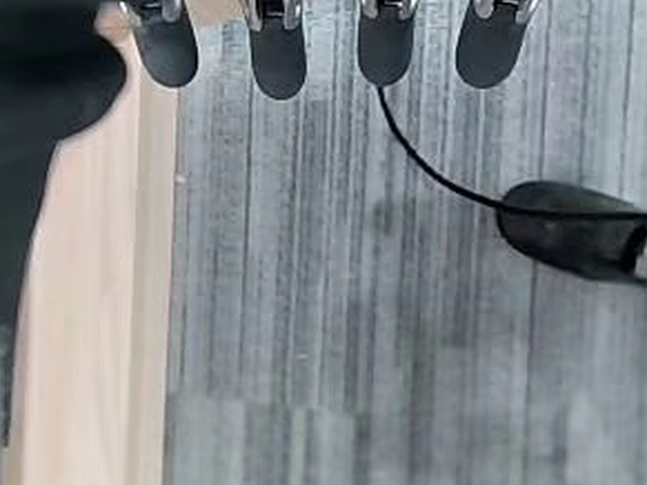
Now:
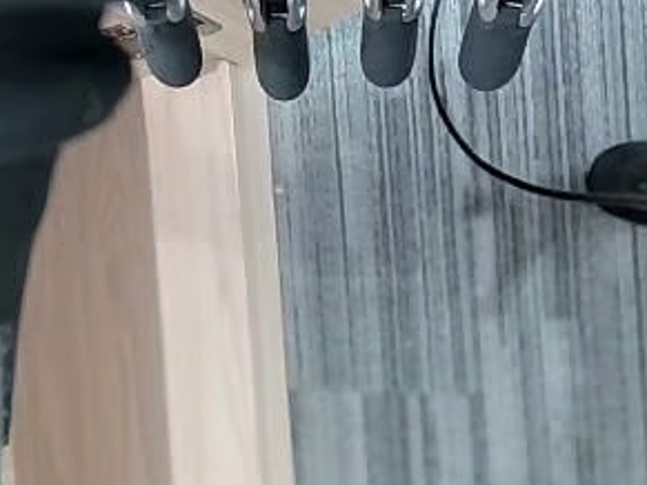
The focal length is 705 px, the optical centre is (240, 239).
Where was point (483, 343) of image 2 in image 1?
[377, 364]
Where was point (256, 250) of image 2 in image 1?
[154, 242]
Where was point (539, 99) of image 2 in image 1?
[459, 125]
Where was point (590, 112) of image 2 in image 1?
[507, 146]
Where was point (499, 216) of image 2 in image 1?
[407, 237]
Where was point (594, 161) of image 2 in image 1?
[506, 194]
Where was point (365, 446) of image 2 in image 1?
[244, 459]
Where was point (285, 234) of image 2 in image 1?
[186, 229]
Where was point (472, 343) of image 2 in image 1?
[366, 363]
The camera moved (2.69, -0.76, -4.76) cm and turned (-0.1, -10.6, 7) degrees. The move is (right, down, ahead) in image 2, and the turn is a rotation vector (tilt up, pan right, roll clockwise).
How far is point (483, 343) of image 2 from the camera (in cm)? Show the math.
Same point in image 1: (377, 364)
Lens distortion: small
With the camera's turn undone = (377, 364) rotated by (0.1, 10.6, -7) degrees = (534, 343)
Disparity in x = 534 - 483 = 51 px
Pixels from centre = 534 - 240 = 294 px
Depth = (focal length * move right - pixels from centre * move ahead) / disparity = (705 * 2.69 - 294 * (-4.76)) / 51 = (1896.45 - (-1399.44)) / 51 = 3295.89 / 51 = 64.6 cm
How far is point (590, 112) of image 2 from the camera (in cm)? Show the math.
Same point in image 1: (507, 146)
Lens distortion: small
With the camera's turn undone = (507, 146) rotated by (0.1, 10.6, -7) degrees = (654, 93)
Disparity in x = 654 - 590 = 64 px
Pixels from centre = 654 - 240 = 414 px
Depth = (focal length * move right - pixels from centre * move ahead) / disparity = (705 * 2.69 - 414 * (-4.76)) / 64 = (1896.45 - (-1970.64)) / 64 = 3867.09 / 64 = 60.4 cm
